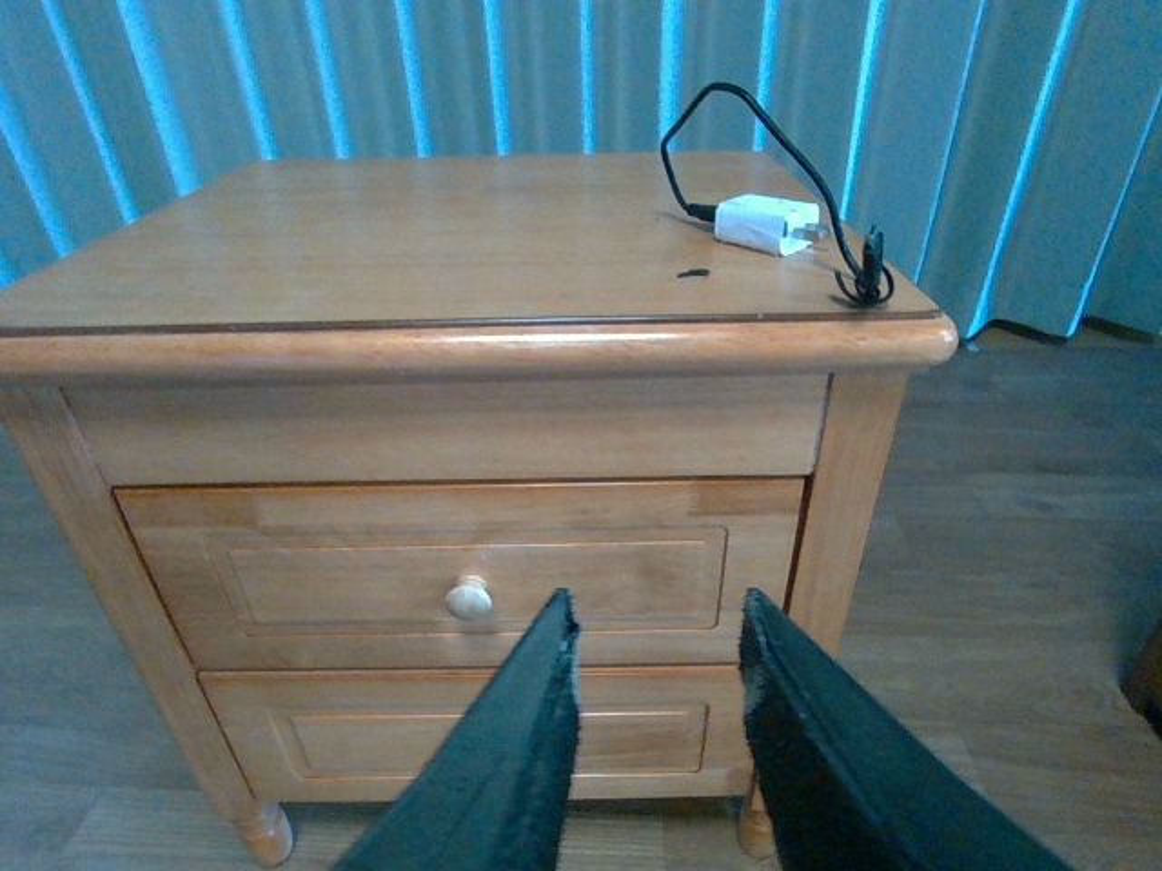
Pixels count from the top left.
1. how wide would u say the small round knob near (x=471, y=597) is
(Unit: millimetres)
Roughly 25 mm.
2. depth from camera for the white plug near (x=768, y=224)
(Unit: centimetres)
Roughly 39.9 cm.
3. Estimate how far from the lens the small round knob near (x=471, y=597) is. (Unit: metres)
Roughly 0.402 m.
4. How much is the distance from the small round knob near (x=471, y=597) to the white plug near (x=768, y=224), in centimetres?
Roughly 26.5 cm.
